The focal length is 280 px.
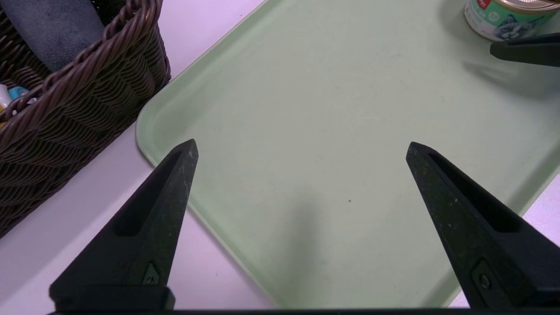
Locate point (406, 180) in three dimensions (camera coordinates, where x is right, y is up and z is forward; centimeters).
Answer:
(9.6, -1.6, 21.2)

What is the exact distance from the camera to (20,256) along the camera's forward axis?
235mm

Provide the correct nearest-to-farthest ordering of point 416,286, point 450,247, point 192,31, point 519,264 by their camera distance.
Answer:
point 519,264, point 450,247, point 416,286, point 192,31

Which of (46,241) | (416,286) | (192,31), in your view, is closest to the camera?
(416,286)

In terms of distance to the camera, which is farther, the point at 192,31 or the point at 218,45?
the point at 192,31

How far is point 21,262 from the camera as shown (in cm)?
23.3

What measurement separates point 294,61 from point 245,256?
173 millimetres

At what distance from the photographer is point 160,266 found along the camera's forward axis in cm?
8.1

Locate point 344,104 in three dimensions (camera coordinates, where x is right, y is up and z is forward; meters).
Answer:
(0.054, 0.046, 0.237)

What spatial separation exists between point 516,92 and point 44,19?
0.37 meters

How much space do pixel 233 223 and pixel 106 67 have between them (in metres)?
0.14

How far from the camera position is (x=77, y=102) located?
17.8cm

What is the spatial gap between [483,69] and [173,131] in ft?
0.88

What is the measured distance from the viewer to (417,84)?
234 millimetres

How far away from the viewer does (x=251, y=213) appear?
219mm

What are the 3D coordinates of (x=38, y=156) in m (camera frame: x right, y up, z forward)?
(-0.169, 0.002, 0.196)

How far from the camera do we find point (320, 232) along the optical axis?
208 millimetres

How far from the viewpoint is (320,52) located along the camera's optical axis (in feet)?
0.84

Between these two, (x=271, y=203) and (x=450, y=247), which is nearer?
(x=450, y=247)

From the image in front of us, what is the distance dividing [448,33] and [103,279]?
0.30m

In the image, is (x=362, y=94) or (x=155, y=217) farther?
(x=362, y=94)

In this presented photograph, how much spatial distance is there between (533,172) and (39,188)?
38.3cm

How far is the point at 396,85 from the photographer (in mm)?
237
